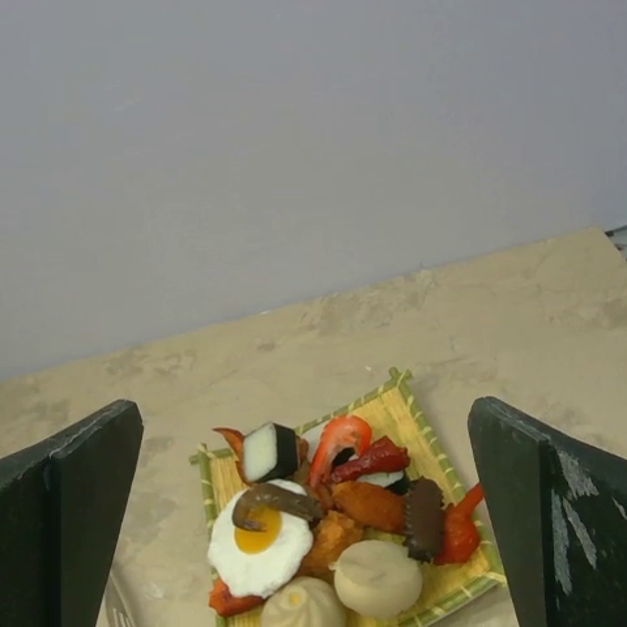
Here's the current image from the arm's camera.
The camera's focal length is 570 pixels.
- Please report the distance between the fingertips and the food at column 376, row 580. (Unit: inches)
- 10.6in
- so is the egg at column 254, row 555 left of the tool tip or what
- yes
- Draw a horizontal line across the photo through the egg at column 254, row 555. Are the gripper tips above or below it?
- above
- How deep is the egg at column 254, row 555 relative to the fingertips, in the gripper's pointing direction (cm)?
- 7.7cm
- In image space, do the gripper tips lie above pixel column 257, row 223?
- no
